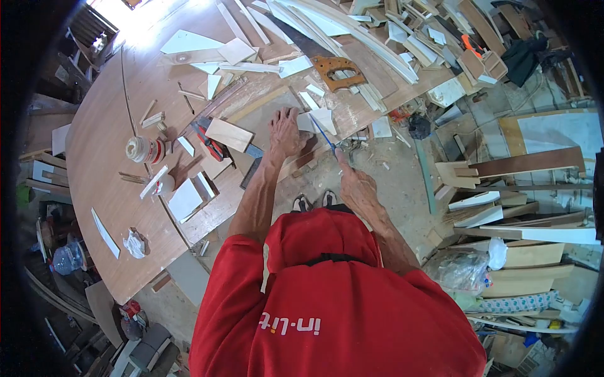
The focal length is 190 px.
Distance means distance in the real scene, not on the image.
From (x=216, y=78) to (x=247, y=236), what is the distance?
50.1 cm

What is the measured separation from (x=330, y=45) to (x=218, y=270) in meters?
0.66

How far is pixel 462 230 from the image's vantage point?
1.37 metres

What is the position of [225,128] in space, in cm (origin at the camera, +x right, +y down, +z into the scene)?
(-24.1, -18.6, 47.5)

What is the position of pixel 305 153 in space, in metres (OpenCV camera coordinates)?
(-0.019, -0.114, 0.519)

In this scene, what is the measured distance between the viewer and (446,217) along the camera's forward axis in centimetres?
143.3

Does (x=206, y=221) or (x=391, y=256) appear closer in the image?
(x=391, y=256)

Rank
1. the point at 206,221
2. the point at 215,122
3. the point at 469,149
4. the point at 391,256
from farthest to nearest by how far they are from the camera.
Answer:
the point at 469,149
the point at 206,221
the point at 215,122
the point at 391,256

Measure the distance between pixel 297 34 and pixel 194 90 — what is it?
382 mm

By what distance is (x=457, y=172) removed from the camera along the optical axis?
1.16m

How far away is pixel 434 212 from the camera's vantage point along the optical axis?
55.79 inches

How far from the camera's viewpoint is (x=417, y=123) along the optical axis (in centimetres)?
127.0

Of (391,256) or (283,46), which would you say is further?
(283,46)

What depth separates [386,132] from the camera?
4.151 ft

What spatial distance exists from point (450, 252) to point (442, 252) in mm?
79

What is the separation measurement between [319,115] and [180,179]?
46.5cm

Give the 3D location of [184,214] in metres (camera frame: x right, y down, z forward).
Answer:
(-0.376, 0.056, 0.474)

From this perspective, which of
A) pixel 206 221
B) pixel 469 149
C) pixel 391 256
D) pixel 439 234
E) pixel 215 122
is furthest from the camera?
pixel 439 234

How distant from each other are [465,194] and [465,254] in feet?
1.68

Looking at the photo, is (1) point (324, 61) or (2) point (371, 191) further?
(1) point (324, 61)

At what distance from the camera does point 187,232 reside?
1.694ft

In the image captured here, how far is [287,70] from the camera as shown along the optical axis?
495mm

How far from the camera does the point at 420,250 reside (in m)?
1.44
